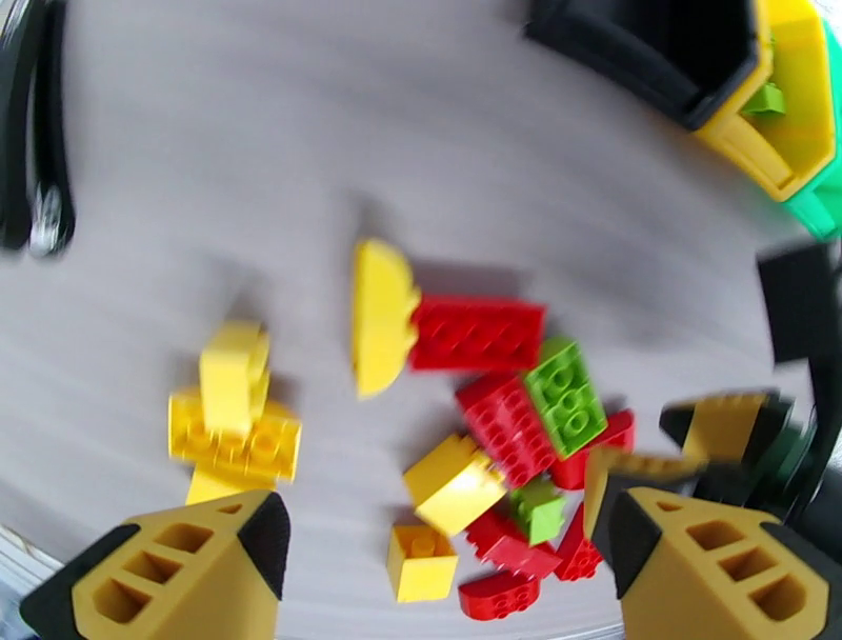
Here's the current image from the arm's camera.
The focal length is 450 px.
Operator: if the hand moves 110 millimetres straight ahead, does it still fall short of the smooth black plastic bin located at (682, 54)
Write 1 for yes and 0 for no.
Robot: 1
Operator: How far is it, along the gripper's heading, from the fingertips to the yellow bin located at (782, 150), in millimeters? Leave out the unit.
Robot: 206
Operator: If the hand keeps moving straight where it points, how far until the fingertips are level with the green lego located at (572, 412), in millimeters? Leave out the unit.
Robot: 119
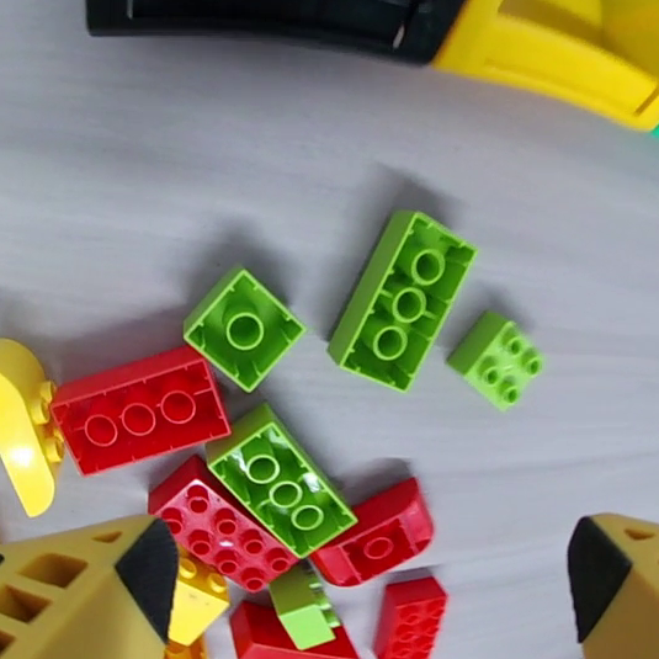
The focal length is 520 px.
Operator: if the hand moves 410 millimetres straight ahead, does it still fall short of the yellow plastic bin located at (622, 46)
Write 1 for yes and 0 for no.
Robot: 0
Operator: How far is it, along the gripper's heading, from the fingertips to the long green brick located at (259, 462), in millimeters? Leave out the unit.
Robot: 89
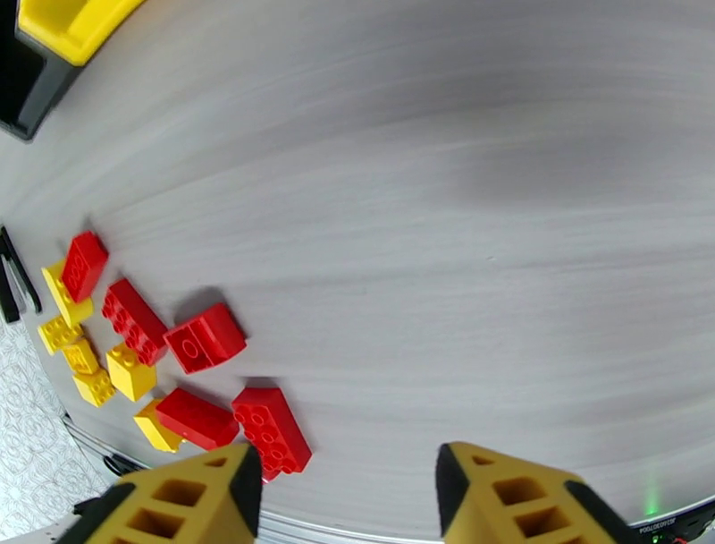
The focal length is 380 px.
Operator: if the hand moves 230 millimetres straight ahead, does it still fall short of the glossy yellow plastic bin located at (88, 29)
Write 1 for yes and 0 for no.
Robot: 0
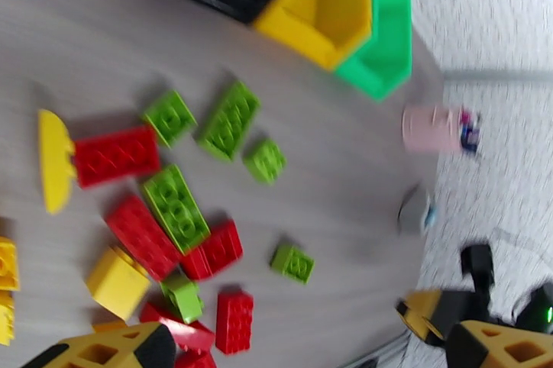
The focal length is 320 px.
Operator: if the hand moves 320 millimetres straight ahead, does it still fall short of the green brick located at (168, 195)
Write 1 for yes and 0 for no.
Robot: 0
